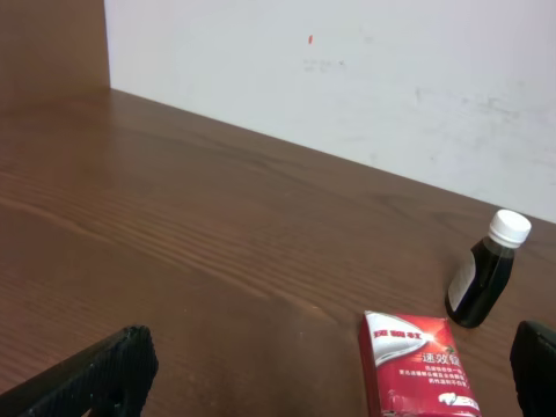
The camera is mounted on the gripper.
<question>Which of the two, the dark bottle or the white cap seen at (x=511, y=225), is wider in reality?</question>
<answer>The dark bottle</answer>
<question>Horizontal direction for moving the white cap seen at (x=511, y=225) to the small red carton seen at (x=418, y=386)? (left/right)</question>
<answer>Left</answer>
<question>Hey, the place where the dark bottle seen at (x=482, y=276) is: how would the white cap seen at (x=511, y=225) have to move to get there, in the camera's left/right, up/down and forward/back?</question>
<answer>Left by 1.5 cm, down by 4.6 cm and forward by 2.1 cm</answer>
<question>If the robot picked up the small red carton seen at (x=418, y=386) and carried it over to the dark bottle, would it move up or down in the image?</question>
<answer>Up</answer>
